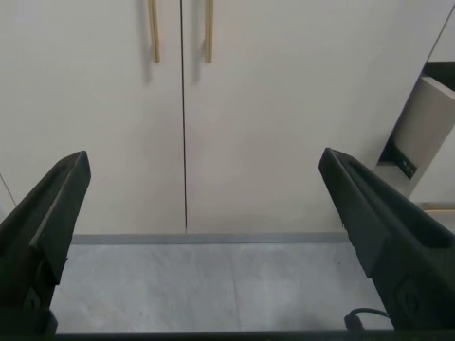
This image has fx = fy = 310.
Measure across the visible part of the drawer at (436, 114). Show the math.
Physical span ~ 25.4 cm
Edges: (436, 62), (436, 202)
Span in pixels = 202 - 62 = 140 px
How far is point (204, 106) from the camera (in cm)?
56.7
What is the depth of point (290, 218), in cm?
76.5
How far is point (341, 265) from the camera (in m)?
0.836
